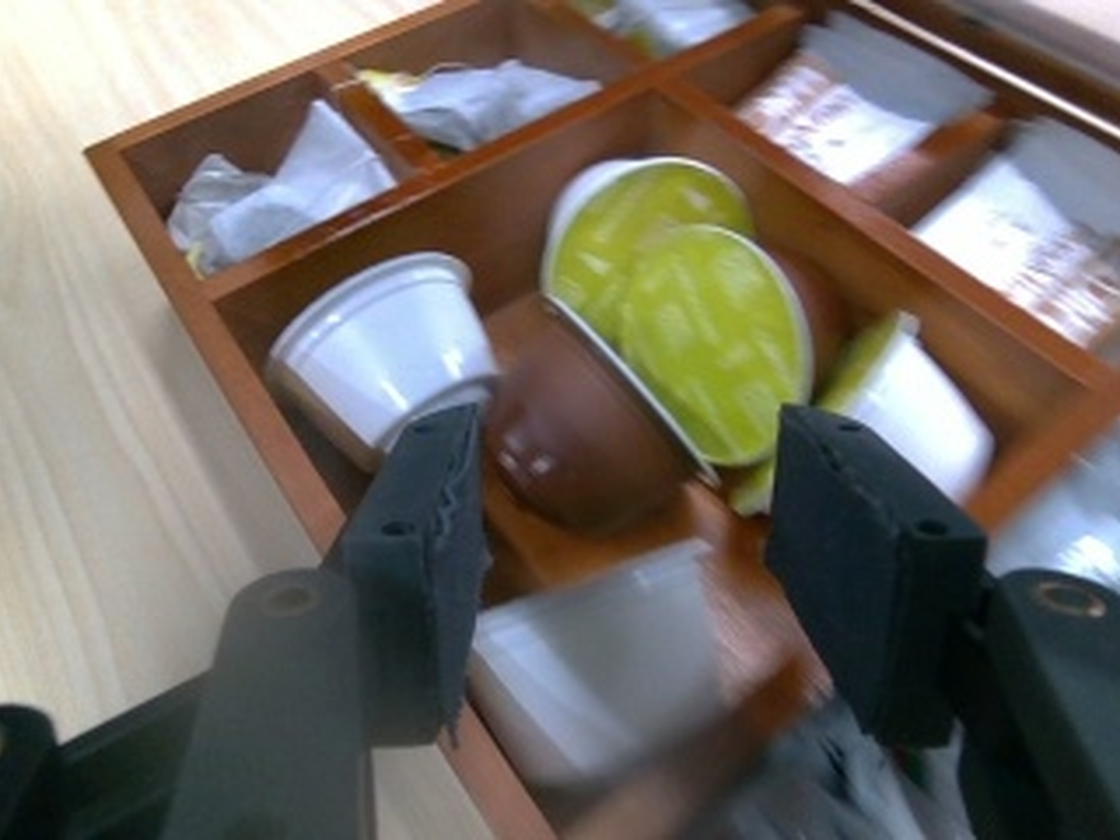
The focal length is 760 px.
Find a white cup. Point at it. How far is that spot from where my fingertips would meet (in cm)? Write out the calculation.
Where the fingertips would meet: pixel (622, 463), depth ≈ 11.2 cm
White cup: pixel (379, 358), depth ≈ 15.5 cm
Forward = object depth − fingertip depth = 15.5 − 11.2 = 4.3 cm
Right of the fingertips ≈ -4.6 cm
Down from the fingertips ≈ -1.9 cm
Straight-line distance = √(forward² + right² + down²) = √(4.3² + (-4.6)² + (-1.9)²) = 6.6 cm
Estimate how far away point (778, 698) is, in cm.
10.8
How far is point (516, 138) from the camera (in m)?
0.18
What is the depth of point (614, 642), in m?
0.12
